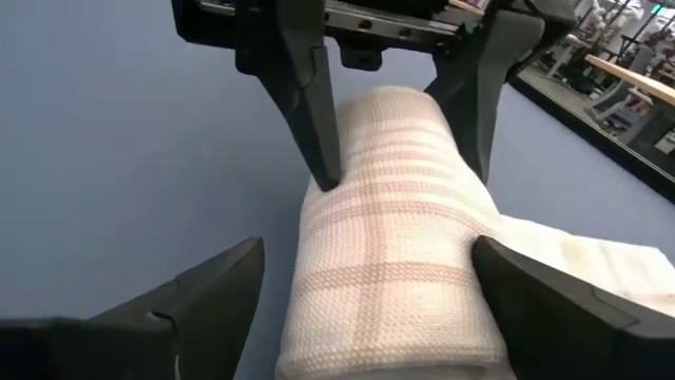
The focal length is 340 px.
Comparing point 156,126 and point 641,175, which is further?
point 641,175

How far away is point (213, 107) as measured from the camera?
19.4cm

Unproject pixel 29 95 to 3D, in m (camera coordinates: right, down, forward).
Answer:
(-0.138, -0.043, 0.152)

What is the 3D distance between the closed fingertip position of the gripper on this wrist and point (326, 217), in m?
0.018

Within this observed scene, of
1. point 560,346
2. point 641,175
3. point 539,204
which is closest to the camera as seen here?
point 560,346

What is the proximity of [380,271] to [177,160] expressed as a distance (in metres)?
0.109

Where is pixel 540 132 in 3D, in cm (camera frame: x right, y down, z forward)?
(21.4, -6.4, 36.1)

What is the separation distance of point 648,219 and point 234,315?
1.188 ft

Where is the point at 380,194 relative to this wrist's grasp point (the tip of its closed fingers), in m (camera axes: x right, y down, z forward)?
(0.003, -0.018, 0.003)

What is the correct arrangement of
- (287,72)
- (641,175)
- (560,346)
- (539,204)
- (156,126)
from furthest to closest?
(641,175), (539,204), (156,126), (287,72), (560,346)

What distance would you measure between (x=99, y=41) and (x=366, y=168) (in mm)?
189

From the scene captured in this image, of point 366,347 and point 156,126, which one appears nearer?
point 366,347

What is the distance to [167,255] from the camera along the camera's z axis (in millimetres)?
121

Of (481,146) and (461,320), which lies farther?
(481,146)

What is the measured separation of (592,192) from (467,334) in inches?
10.98

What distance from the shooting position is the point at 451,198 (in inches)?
4.41

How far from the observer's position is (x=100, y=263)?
0.111 m

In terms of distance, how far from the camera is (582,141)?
0.392 meters

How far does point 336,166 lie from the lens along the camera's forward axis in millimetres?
120

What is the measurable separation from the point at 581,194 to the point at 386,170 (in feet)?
0.814

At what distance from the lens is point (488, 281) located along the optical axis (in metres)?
0.096

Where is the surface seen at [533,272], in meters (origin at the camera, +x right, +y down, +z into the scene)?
(0.046, 0.019, 0.080)

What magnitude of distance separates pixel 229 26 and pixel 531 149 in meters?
0.279

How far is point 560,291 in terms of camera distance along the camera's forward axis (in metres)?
0.071

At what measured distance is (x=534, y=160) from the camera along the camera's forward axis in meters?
0.296

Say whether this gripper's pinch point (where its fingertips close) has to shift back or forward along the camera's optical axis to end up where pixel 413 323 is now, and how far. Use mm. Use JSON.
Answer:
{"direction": "back", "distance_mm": 23}

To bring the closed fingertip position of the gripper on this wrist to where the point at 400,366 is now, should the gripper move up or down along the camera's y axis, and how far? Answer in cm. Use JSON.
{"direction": "down", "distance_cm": 2.4}
